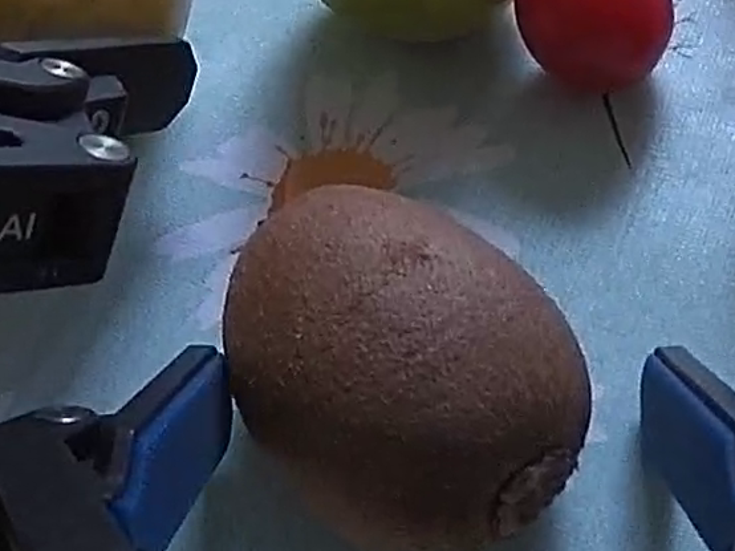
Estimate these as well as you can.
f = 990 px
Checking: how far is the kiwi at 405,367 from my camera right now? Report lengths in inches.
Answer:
5
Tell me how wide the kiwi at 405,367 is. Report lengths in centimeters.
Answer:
6
